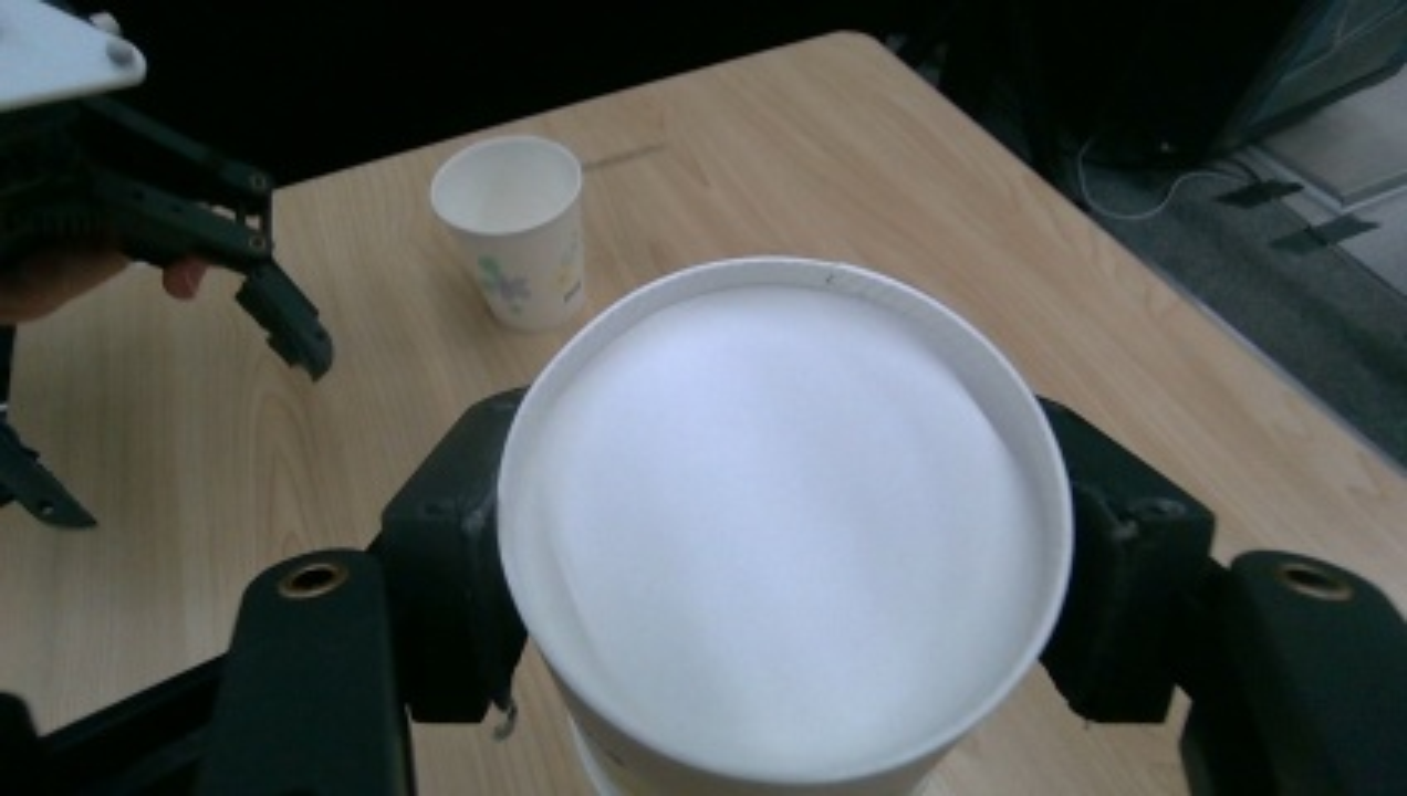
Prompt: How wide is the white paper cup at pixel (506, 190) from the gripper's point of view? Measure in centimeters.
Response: 5.6 centimeters

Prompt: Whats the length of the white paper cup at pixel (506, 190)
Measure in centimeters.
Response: 9.5 centimeters

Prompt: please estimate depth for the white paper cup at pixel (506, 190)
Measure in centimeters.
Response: 37.4 centimeters

